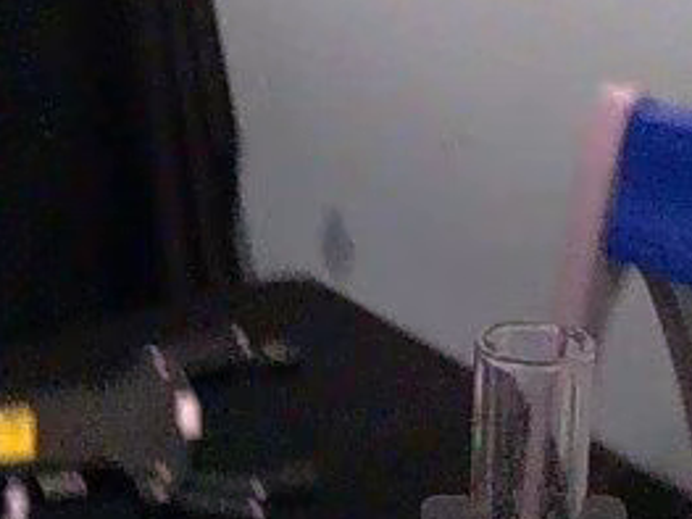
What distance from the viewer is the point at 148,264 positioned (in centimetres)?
110.9

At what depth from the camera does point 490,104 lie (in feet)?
2.280

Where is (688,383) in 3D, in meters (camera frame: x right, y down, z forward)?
(0.174, 0.063, 0.514)

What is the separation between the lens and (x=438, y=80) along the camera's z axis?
2.437 ft

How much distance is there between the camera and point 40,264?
1.058 m

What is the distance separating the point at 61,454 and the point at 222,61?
2.110 ft

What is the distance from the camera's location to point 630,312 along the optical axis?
24.70 inches

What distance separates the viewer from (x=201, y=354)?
1.698 feet

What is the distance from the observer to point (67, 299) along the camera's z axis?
1.079 m

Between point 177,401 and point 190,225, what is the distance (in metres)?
0.594

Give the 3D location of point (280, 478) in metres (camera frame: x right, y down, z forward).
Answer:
(-0.028, 0.097, 0.474)

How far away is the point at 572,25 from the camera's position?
604 mm

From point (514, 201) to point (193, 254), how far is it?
1.554 feet

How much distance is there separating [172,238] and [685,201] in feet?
2.429

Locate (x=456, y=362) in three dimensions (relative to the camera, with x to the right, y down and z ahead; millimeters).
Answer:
(87, 80, 811)

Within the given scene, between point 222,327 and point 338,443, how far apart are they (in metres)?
0.234

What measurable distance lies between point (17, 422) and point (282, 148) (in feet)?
1.778

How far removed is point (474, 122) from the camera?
2.359ft
